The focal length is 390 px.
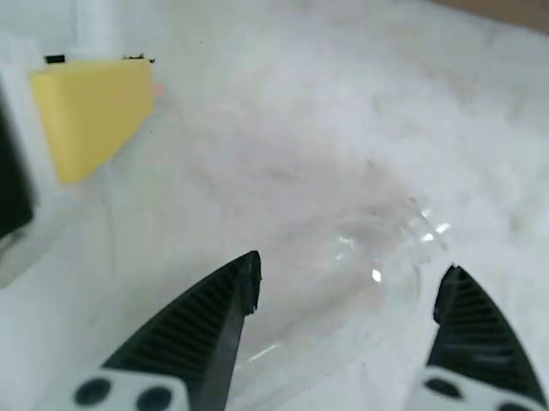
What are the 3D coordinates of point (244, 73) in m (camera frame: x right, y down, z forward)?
(-0.015, -0.052, 0.152)

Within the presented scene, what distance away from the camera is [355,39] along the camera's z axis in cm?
14.4

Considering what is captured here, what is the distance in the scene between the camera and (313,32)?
0.146 meters

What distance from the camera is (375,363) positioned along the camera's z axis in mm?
152

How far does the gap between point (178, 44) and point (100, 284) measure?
0.350 feet

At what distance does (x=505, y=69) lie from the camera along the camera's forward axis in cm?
13.6

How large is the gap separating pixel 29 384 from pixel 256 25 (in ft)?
0.620

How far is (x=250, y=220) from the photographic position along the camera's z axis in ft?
0.510

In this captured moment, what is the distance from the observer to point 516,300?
0.463 ft

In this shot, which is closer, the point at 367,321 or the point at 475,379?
the point at 475,379

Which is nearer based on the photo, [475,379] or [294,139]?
[475,379]

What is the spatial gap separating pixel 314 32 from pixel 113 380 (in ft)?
0.428

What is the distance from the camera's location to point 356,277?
15.0cm

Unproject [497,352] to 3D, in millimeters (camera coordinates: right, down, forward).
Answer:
(47, 32, 85)

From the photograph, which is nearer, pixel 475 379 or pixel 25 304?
pixel 475 379

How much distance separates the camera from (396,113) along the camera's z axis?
14.3 centimetres

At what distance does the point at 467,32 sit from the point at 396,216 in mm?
70
